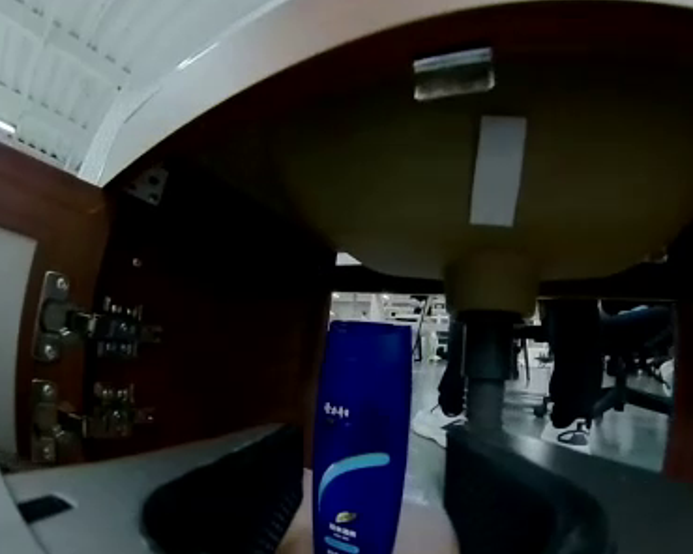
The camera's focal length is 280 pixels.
[request] distance camera the spot at x=253, y=94
[inches] No need to be exact. Return JSON.
[reply] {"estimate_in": 4}
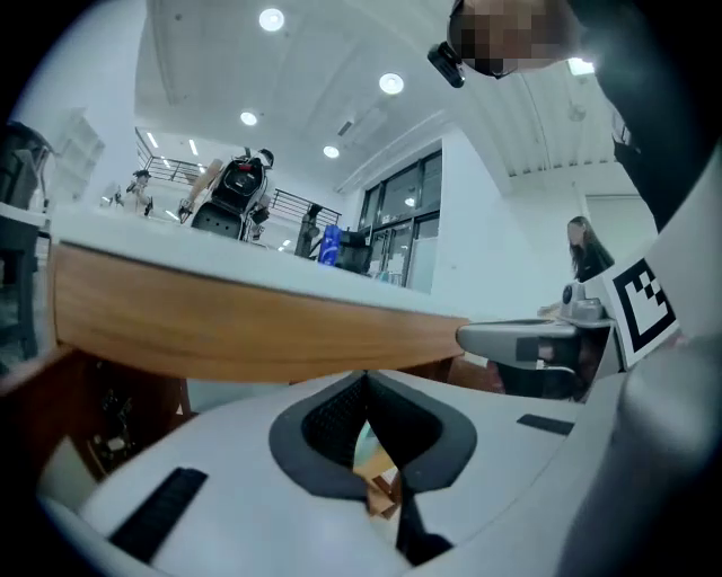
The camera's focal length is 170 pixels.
[request] distance camera the spot at x=465, y=184
[inches] No need to be exact. Return JSON.
[reply] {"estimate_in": 101}
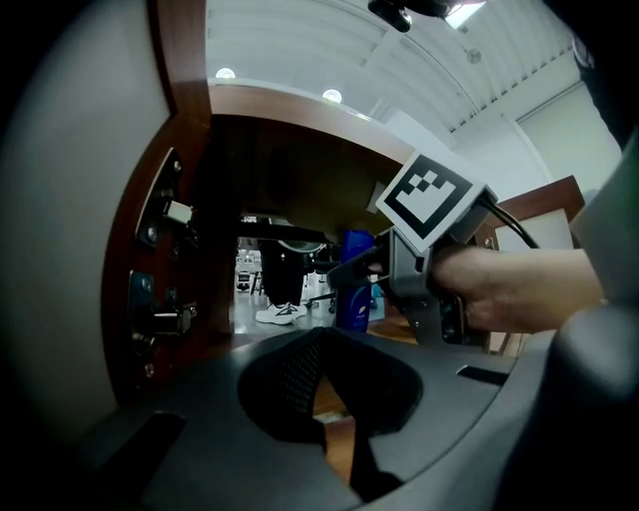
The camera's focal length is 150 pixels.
[request] distance camera the spot at x=394, y=272
[inches] No need to be exact. Return JSON.
[reply] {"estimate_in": 5}
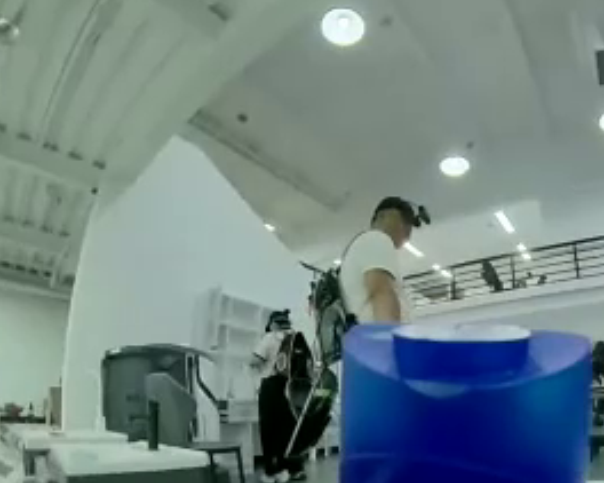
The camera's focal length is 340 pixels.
[request] distance camera the spot at x=321, y=49
[inches] No need to be exact. Return JSON.
[reply] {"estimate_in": 209}
